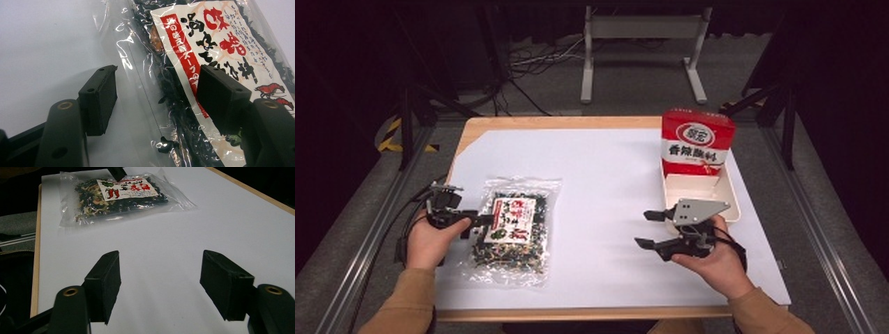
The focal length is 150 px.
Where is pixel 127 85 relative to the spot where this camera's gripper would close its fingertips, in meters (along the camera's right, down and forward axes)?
(-0.018, 0.006, -0.005)

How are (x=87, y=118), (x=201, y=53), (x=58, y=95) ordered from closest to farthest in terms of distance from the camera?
(x=87, y=118), (x=58, y=95), (x=201, y=53)

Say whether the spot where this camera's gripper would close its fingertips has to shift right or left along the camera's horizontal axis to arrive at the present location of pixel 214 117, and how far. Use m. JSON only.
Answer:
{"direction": "right", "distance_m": 0.030}

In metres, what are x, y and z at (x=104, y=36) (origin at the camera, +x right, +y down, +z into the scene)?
(-0.030, -0.034, 0.107)

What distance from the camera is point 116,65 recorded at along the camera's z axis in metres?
0.104

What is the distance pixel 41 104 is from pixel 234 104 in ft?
0.328

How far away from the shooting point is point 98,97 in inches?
2.45

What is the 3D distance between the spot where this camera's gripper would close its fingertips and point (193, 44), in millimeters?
38

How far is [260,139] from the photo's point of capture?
5.3 centimetres

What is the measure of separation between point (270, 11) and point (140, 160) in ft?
0.799

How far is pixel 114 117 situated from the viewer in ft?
0.313

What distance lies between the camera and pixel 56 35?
97mm

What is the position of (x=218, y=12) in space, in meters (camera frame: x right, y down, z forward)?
(0.064, -0.064, 0.134)

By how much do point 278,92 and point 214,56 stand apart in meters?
0.071

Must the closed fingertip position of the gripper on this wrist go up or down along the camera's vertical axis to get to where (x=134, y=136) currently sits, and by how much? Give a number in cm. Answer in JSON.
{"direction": "down", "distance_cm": 3.9}

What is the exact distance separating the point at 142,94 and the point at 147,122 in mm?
19

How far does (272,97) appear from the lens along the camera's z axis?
0.124 meters

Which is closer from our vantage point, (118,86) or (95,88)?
(95,88)

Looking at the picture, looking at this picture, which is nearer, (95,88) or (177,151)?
(95,88)

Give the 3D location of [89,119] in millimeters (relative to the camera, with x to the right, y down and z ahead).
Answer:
(-25, 15, 64)

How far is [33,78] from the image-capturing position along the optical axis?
86 mm

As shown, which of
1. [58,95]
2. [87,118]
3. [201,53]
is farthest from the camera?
[201,53]

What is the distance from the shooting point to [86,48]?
10.1cm

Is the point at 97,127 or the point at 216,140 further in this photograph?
the point at 216,140

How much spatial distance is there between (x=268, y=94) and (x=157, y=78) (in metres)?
0.094

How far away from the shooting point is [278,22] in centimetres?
19.9

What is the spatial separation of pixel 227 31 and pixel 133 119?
0.107 meters
